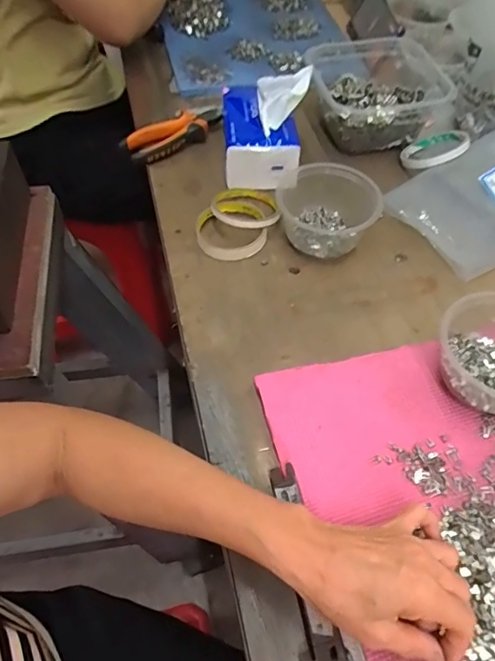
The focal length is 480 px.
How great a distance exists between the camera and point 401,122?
2.106 feet

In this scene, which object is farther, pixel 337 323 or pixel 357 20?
pixel 357 20

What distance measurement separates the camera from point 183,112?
0.692 m

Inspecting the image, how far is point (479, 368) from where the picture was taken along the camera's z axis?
17.53 inches

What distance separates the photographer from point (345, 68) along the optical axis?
29.22 inches

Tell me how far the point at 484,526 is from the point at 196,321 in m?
0.325

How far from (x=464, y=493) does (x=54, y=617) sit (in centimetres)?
44.4

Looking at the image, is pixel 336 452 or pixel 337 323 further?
pixel 337 323

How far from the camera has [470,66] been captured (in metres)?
0.652

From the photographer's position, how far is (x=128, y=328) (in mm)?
952

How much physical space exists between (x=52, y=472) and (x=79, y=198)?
72.4 cm

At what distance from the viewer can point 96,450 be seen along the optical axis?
1.135 ft

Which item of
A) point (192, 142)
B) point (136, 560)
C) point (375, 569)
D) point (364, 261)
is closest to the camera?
point (375, 569)

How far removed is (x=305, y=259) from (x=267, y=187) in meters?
0.124

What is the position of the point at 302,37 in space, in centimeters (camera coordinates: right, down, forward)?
(9.2, -48.8, 84.3)

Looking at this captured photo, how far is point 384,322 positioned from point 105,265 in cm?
79.6

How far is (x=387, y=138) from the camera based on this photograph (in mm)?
657

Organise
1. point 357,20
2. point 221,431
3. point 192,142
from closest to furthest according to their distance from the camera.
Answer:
point 221,431
point 192,142
point 357,20

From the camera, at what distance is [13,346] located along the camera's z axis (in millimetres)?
535

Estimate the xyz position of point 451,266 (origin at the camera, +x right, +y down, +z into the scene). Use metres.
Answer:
(0.234, -0.072, 0.557)

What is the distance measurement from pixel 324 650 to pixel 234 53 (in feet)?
2.697

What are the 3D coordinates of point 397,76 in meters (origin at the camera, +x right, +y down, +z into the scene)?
(0.217, -0.367, 0.724)

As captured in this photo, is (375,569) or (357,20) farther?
(357,20)
